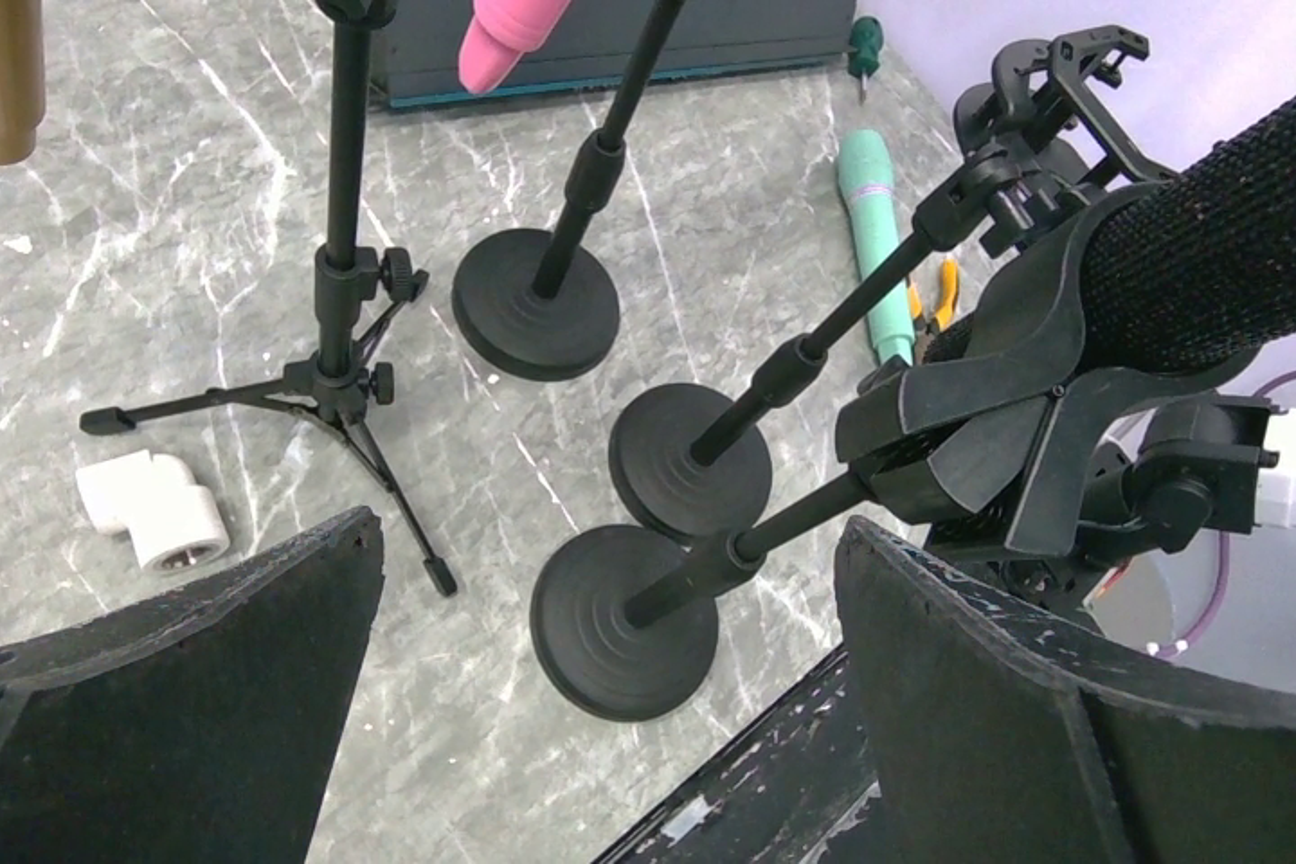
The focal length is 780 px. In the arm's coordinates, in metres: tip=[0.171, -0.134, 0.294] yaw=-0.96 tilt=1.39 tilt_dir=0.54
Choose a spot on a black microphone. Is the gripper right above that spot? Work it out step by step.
Black microphone: pixel (1264, 216)
Going straight down, the gripper lands at: (421, 722)
Offset right in the picture: about 0.091 m
Offset up in the picture: about 0.040 m
Picture right, in the arm's axes = (cos(yaw), sin(yaw)) = (cos(-0.96), sin(-0.96)) = (0.574, -0.819)
Picture up, in the arm's axes = (-sin(yaw), cos(yaw)) = (0.819, 0.574)
Move = offset right * picture right + offset up * picture up = 0.091 * (0.574, -0.819) + 0.040 * (0.819, 0.574) = (0.085, -0.052) m
Goal = tip + move = (0.171, -0.134) + (0.085, -0.052) = (0.256, -0.186) m
Length of the move = sqrt(0.085^2 + (-0.052)^2) = 0.100 m
Lined up (within 0.02 m)? 0.100 >= 0.02, so no
